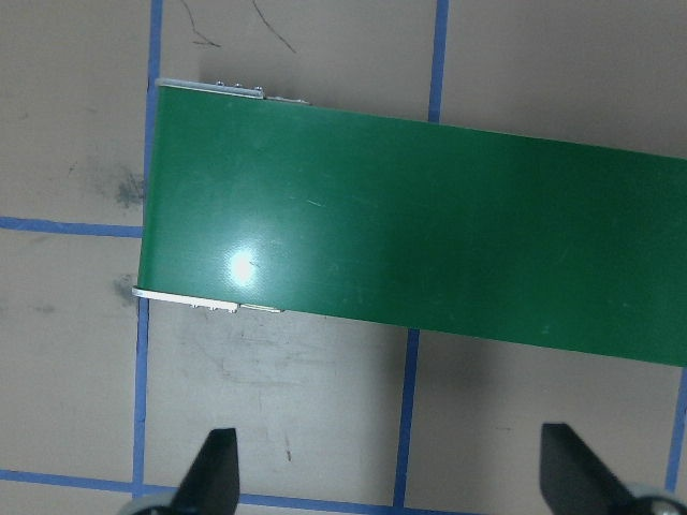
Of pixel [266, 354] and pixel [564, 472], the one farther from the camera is pixel [266, 354].
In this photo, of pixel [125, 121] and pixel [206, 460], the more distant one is pixel [125, 121].
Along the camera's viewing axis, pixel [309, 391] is 446 mm out.
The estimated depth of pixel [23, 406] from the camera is 455 mm.
